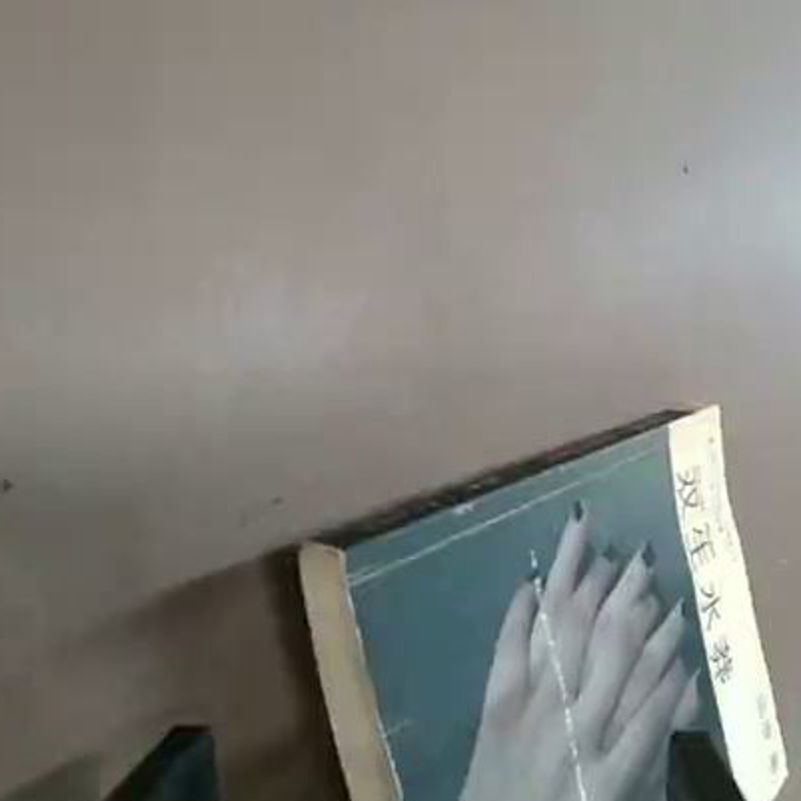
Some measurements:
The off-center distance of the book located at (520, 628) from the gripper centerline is 0.6 in to the right.
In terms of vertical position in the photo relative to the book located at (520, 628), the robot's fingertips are further down.
